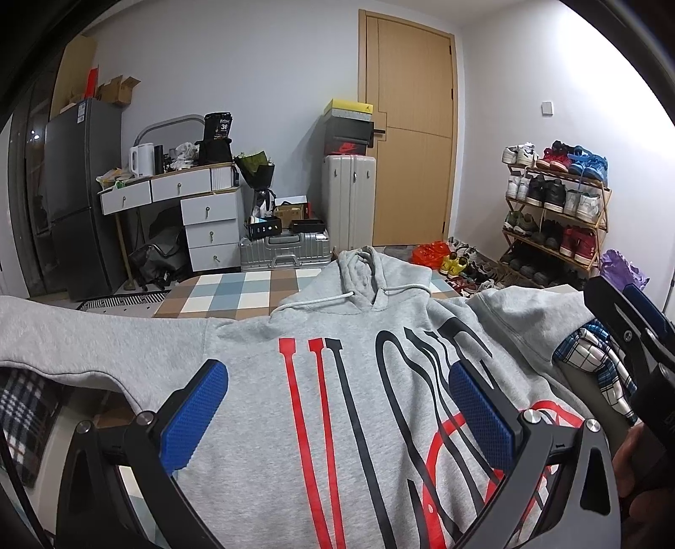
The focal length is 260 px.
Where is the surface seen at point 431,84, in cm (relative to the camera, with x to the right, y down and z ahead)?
(66.1, -144.8, 133.4)

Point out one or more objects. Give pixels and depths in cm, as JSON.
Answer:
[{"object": "wooden door", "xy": [413, 139], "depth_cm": 156.4}, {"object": "grey hoodie", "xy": [358, 406], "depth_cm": 22.1}, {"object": "checked pastel mat", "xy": [235, 292], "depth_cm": 42.0}]

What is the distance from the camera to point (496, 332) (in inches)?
11.95

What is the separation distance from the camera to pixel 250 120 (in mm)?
1278

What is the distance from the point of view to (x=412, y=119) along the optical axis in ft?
4.823

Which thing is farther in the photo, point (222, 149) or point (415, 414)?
point (222, 149)

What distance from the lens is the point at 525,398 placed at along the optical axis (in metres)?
0.207

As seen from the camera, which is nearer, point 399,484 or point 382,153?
point 399,484

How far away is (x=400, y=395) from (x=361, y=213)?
116.2 centimetres

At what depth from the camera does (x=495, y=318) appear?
0.313 m

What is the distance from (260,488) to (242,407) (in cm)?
8.3

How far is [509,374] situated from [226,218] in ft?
3.803

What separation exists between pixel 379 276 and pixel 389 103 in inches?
61.13

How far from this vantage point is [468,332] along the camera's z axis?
303 mm

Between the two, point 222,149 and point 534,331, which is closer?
point 534,331

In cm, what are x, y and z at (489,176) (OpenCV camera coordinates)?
(102.9, -76.0, 144.2)

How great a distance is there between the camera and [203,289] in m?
0.423

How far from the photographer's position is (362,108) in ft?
3.507
